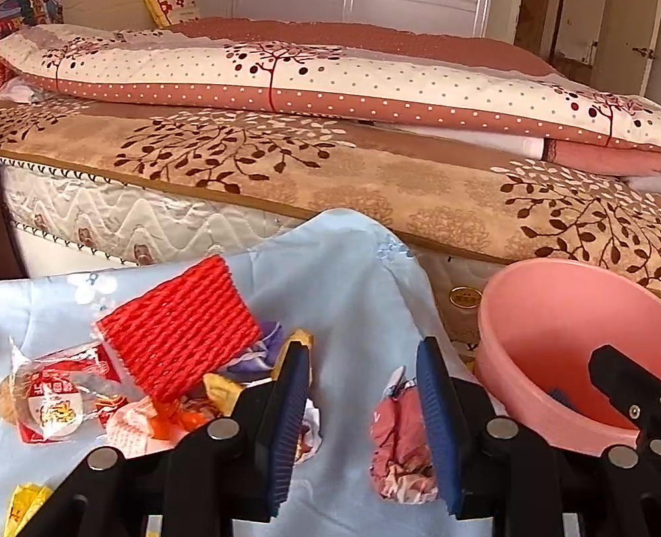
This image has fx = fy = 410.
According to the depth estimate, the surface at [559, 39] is 2696 mm from the camera.
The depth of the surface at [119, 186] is 603 mm.
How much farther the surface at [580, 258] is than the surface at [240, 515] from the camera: 383 mm.
